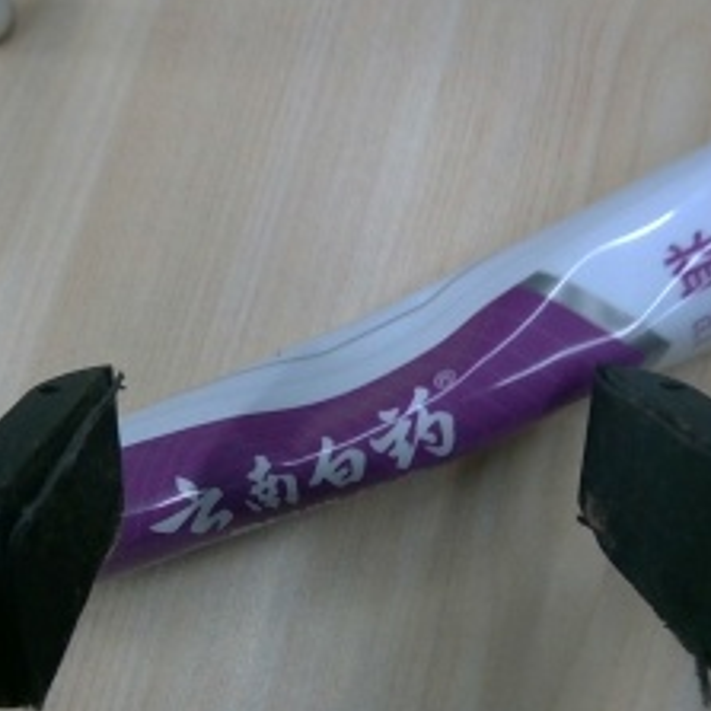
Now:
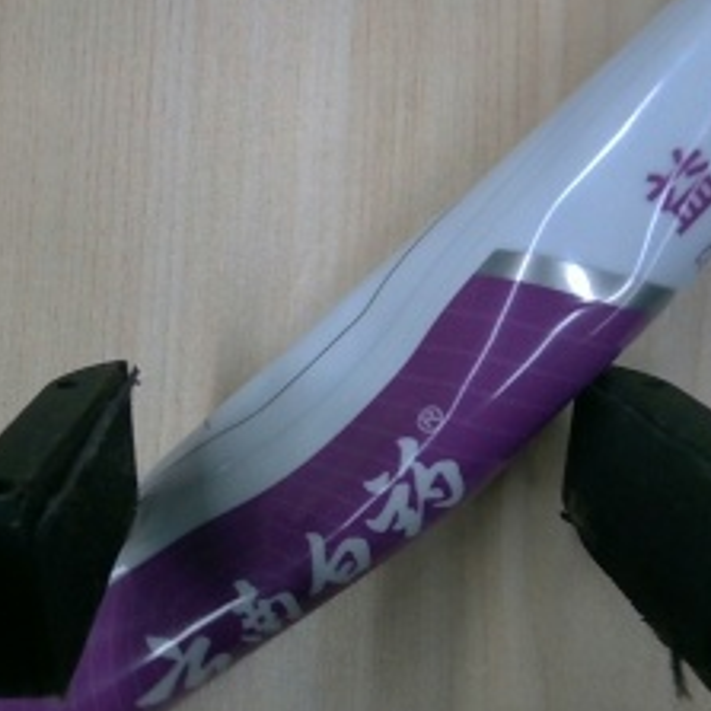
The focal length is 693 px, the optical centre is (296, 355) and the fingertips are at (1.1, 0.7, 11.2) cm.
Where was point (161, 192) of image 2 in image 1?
[270, 174]
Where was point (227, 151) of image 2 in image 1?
[328, 151]
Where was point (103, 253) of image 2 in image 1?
[215, 212]
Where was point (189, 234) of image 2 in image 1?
[283, 208]
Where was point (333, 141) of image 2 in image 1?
[410, 155]
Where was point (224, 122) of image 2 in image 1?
[331, 129]
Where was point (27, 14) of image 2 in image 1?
[203, 35]
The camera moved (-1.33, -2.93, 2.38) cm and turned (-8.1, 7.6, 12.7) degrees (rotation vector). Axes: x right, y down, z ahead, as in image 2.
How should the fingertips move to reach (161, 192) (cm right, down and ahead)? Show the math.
In image 1: (270, 174)
Lens distortion: small
Corrected for the turn = (270, 174) rotated by (8.1, -7.6, -12.7) degrees = (121, 82)
Shift in y = 82 - 192 = -110 px
Pixels from centre = 82 - 355 = -273 px
Depth = (focal length * move down - pixels from centre * move ahead) / shift = (693 * (-2.93) - (-273) * 2.38) / (-110) = (-2030.49 - (-649.74)) / (-110) = -1380.75 / (-110) = 12.6 cm
Right of the camera = (x - centre x) * depth / focal length = (161 - 296) * 12.6 / 693 = -2.5 cm
Down from the camera = (y - centre y) * depth / focal length = (192 - 355) * 12.6 / 693 = -3.0 cm
Offset = (right, down, depth) - fingertips = (-2.5, -3.0, 12.6) - (1.1, 0.7, 11.2) = (-3.6, -3.7, 1.4) cm
Would closing now pinch that exact spot? no
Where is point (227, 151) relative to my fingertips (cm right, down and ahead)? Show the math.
In image 1: (328, 151)
Lens distortion: small
Corrected for the turn = (328, 151) rotated by (8.1, -7.6, -12.7) degrees = (176, 46)
Shift in y = 46 - 151 = -105 px
Pixels from centre = 46 - 355 = -309 px
Depth = (focal length * move down - pixels from centre * move ahead) / shift = (693 * (-2.93) - (-309) * 2.38) / (-105) = (-2030.49 - (-735.42)) / (-105) = -1295.07 / (-105) = 12.3 cm
Right of the camera = (x - centre x) * depth / focal length = (227 - 296) * 12.3 / 693 = -1.2 cm
Down from the camera = (y - centre y) * depth / focal length = (151 - 355) * 12.3 / 693 = -3.6 cm
Offset = (right, down, depth) - fingertips = (-1.2, -3.6, 12.3) - (1.1, 0.7, 11.2) = (-2.3, -4.3, 1.1) cm
Would closing now pinch that exact spot? no
